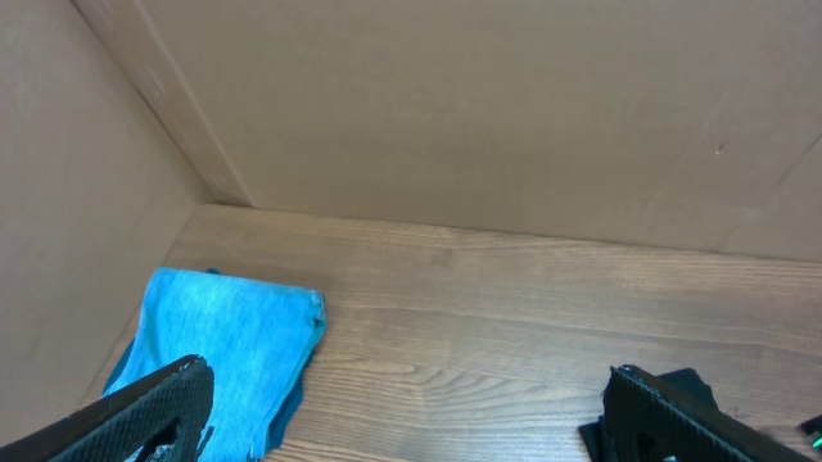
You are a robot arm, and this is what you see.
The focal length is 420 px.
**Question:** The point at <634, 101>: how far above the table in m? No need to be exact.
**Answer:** It's 0.28 metres up.

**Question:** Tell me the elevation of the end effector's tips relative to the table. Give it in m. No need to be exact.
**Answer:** The tips are 0.51 metres up.

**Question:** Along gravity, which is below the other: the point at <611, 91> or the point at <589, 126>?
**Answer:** The point at <589, 126> is lower.

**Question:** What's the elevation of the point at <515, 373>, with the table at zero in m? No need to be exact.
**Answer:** Its height is 0.00 metres.

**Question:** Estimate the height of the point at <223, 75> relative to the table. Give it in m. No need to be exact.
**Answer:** It's 0.30 metres up.

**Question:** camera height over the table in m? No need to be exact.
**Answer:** It's 0.61 metres up.

